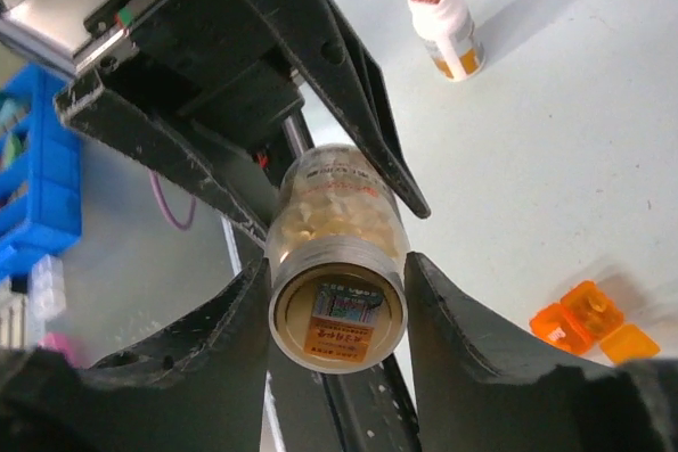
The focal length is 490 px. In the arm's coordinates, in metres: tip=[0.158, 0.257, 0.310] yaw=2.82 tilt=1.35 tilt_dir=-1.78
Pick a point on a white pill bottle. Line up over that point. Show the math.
White pill bottle: at (443, 24)
Going straight down, the gripper lands at: (340, 262)
Error right in the image ≈ -0.002 m
Error up in the image ≈ 0.281 m
Image right, in the arm's axes = (cos(yaw), sin(yaw)) = (cos(2.82), sin(2.82)) = (-0.949, 0.316)
Image up, in the arm's axes = (-sin(yaw), cos(yaw)) = (-0.316, -0.949)
Move = error right × image right + error up × image up = -0.002 × (-0.949, 0.316) + 0.281 × (-0.316, -0.949) = (-0.087, -0.267) m
Target = tip + move = (0.158, 0.257) + (-0.087, -0.267) = (0.071, -0.010) m
Length of the move = √((-0.087)² + (-0.267)²) = 0.281 m
Lined up before the move (within 0.02 m)? 0.281 ≥ 0.02, so no
